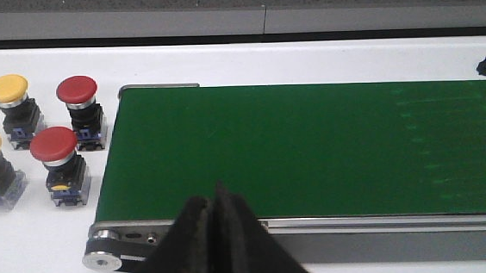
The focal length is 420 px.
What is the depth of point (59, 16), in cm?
55.3
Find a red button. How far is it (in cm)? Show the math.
Position in the image: (53, 144)
Edge pixels: (30, 144), (76, 144)
Span in the image = 76 − 30 = 46 px
True span ≈ 3.8 cm
Distance = focal length × true span / span in the image = 420 × 3.8 / 46 = 34.7 cm
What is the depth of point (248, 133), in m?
0.372
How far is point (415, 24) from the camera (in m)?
0.572
